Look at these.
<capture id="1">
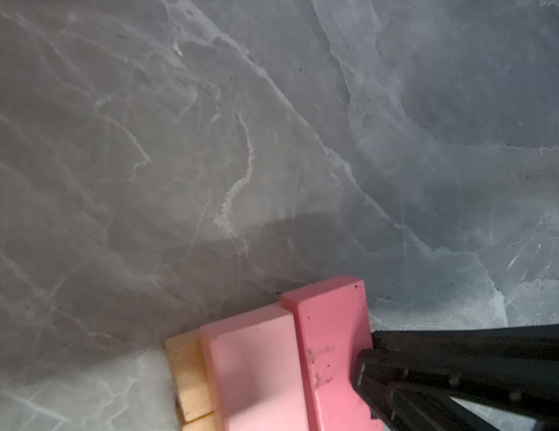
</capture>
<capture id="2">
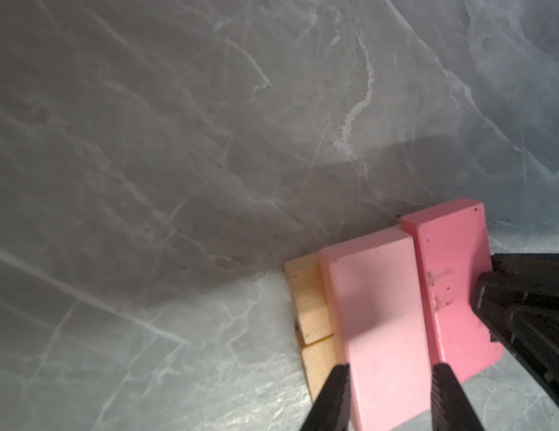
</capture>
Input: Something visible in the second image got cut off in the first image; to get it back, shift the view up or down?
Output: down
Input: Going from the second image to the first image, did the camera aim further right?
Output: yes
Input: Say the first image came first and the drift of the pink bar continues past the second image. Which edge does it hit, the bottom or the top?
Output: the top
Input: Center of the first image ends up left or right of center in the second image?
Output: right
